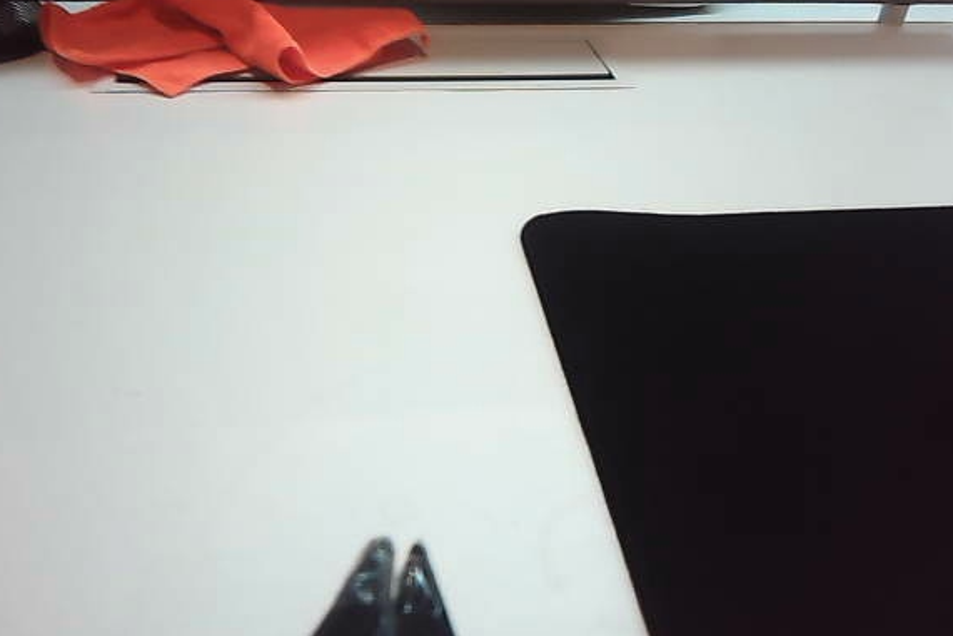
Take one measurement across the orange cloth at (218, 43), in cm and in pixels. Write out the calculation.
Physical size: about 25.2 cm
Edges: (40, 20), (366, 63)
Size in the image = sqrt((366 - 40)^2 + (63 - 20)^2) = 329 px
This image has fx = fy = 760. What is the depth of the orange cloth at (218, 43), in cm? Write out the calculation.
Depth = focal length * physical size / size in the image = 760 * 25.2 / 329 = 58.2 cm
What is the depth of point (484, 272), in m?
0.377
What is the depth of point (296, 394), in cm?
30.3
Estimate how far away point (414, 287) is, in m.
0.364
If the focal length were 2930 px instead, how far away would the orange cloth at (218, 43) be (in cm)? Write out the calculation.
Depth = focal length * physical size / size in the image = 2930 * 25.2 / 329 = 224.4 cm
